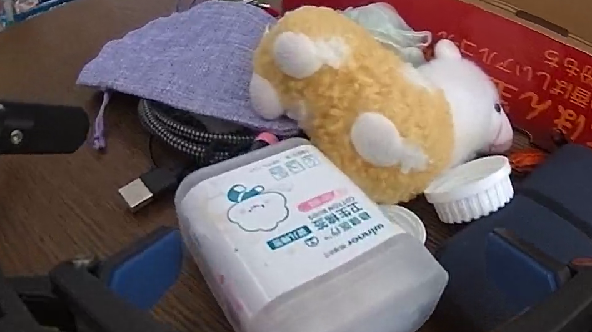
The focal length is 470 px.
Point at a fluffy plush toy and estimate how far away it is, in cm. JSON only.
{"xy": [366, 101], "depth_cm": 18.7}
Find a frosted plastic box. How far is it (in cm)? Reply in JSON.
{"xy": [307, 252], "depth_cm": 14.1}
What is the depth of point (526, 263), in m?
0.102
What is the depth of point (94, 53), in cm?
29.8
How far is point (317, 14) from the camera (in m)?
0.206
